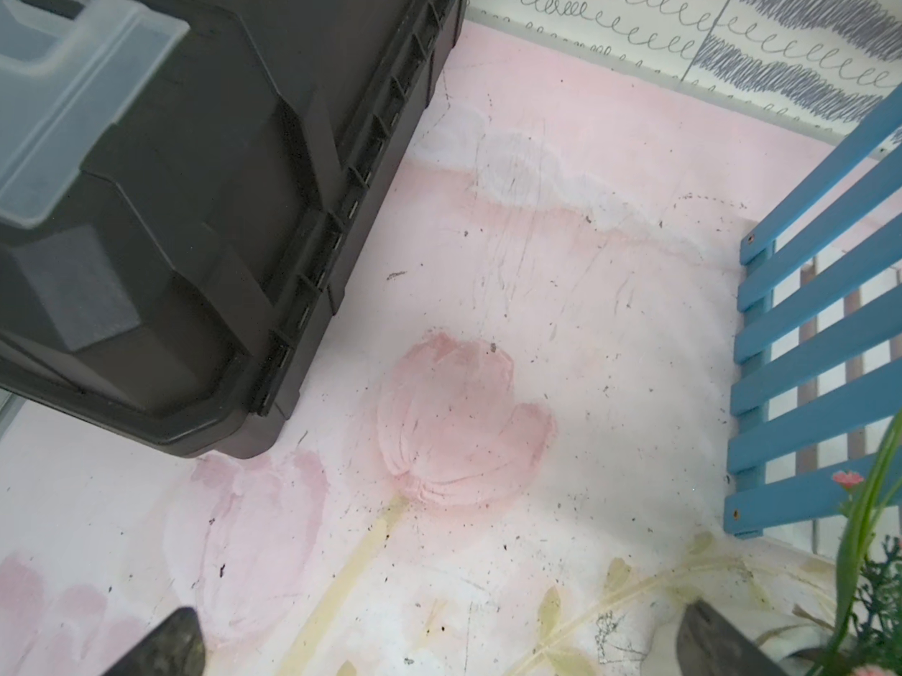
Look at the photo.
From the hand camera's perspective, the white pot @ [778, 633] is offset from the gripper centerline by 4.0 inches down.
Taken left-right from the claw, the white pot is located 5.7 inches to the right.
The estimated depth of the white pot from the camera is 8.1 inches.
